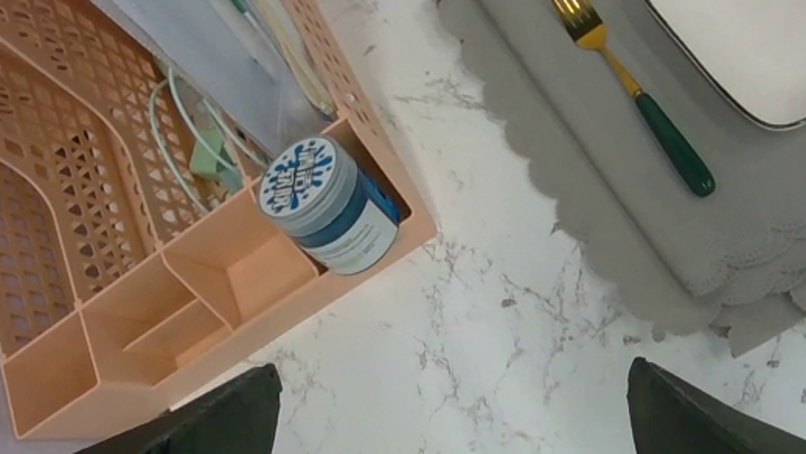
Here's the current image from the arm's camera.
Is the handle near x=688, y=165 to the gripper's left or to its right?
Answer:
Right
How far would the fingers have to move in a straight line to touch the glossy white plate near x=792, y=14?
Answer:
36.1 centimeters
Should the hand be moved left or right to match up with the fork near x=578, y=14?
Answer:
Right
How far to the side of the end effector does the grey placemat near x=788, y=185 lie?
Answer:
20.2 centimeters to the right
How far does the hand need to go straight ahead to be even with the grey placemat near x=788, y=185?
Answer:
20.4 centimeters
